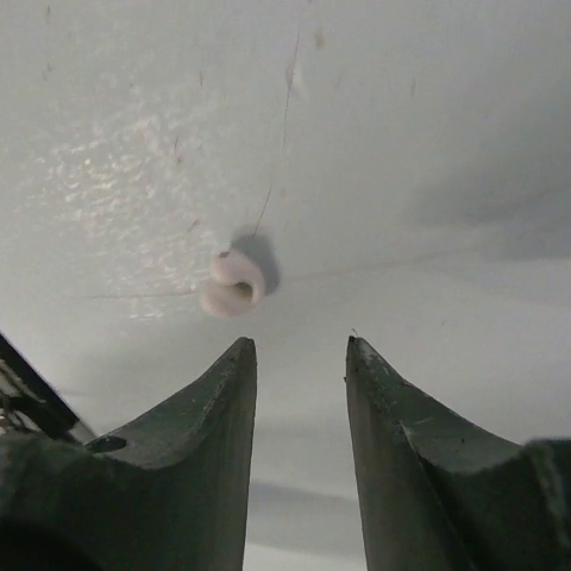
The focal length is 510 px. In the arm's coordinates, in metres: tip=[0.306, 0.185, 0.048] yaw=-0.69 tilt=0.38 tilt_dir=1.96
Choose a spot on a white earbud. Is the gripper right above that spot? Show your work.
White earbud: at (233, 290)
Where the gripper would land: (337, 270)
Offset right in the image ≈ -0.041 m
Offset up in the image ≈ -0.022 m
Image right, in the arm's axes = (cos(yaw), sin(yaw)) = (cos(-0.69), sin(-0.69)) = (0.771, -0.637)
Image up, in the arm's axes = (-sin(yaw), cos(yaw)) = (0.637, 0.771)
Move = offset right · image right + offset up · image up = -0.041 · (0.771, -0.637) + (-0.022) · (0.637, 0.771) = (-0.046, 0.009) m
New position = tip + move = (0.306, 0.185) + (-0.046, 0.009) = (0.260, 0.194) m
Length of the move = √((-0.046)² + 0.009²) = 0.047 m
Lined up (within 0.02 m)? 0.047 ≥ 0.02, so no
